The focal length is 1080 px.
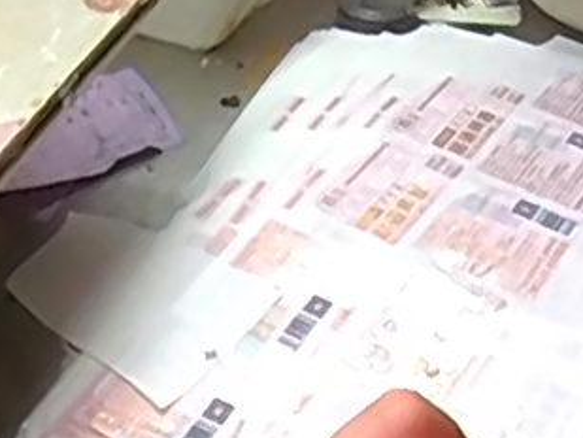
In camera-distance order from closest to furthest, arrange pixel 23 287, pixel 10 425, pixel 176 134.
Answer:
pixel 10 425 → pixel 23 287 → pixel 176 134

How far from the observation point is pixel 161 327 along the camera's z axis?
0.551m

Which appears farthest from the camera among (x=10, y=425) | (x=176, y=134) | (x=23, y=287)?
(x=176, y=134)

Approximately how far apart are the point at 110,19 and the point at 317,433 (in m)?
0.217

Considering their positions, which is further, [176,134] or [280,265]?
[176,134]

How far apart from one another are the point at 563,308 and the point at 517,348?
0.037 m

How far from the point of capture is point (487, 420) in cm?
48.8

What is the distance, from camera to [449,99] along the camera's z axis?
2.135 ft

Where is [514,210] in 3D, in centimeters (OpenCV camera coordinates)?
(12.1, -0.5, 58.4)

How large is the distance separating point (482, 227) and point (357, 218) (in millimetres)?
68

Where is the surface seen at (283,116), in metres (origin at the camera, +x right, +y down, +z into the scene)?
(-0.004, -0.062, 0.646)

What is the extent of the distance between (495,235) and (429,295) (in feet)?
0.183

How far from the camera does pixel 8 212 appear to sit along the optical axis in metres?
0.617

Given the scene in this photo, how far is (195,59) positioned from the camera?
695 millimetres

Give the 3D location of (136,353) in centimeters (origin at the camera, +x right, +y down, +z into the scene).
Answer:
(-7.6, 6.6, 53.9)

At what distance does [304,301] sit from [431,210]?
0.298 ft

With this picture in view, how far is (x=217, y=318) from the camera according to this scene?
1.800 ft

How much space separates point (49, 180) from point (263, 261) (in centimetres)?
14.5

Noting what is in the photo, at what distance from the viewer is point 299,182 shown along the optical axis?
60.6 centimetres

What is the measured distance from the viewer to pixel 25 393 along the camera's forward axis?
53.4 cm

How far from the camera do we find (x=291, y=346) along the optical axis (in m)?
0.536

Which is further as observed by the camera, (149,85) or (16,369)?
(149,85)

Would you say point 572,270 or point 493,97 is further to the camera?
point 493,97
